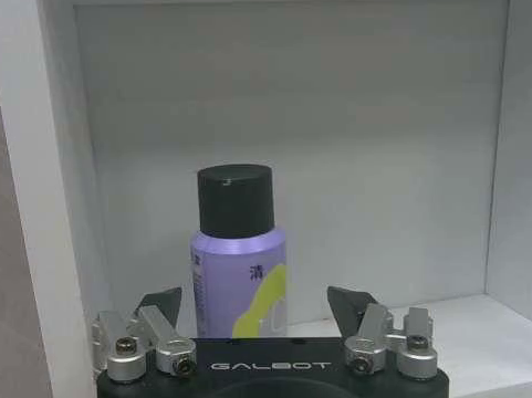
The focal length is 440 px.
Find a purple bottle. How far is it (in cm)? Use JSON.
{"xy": [238, 249], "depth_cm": 18.7}
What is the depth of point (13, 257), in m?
0.267
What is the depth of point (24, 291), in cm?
27.1
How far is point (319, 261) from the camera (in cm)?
28.9
